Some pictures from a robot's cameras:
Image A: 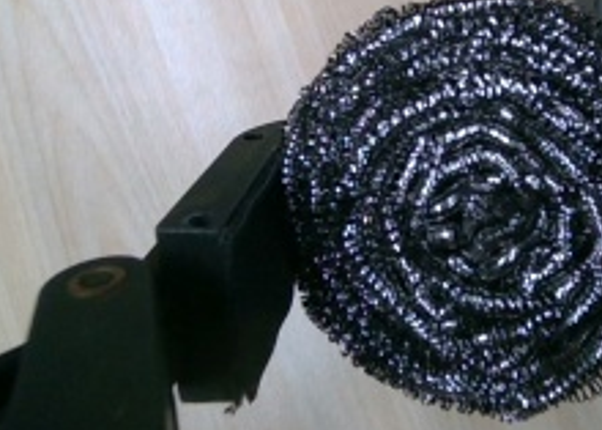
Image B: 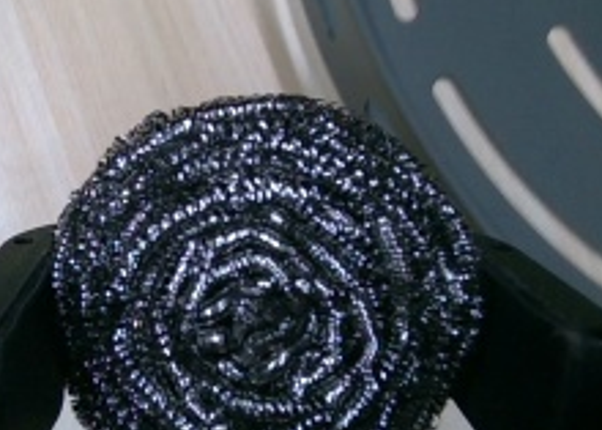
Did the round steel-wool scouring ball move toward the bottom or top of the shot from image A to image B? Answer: bottom
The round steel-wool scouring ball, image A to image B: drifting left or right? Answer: left
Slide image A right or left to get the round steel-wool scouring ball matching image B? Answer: left
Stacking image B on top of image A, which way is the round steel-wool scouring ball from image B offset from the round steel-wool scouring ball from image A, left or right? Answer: left
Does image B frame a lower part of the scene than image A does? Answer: no
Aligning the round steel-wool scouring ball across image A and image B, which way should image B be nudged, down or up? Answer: up
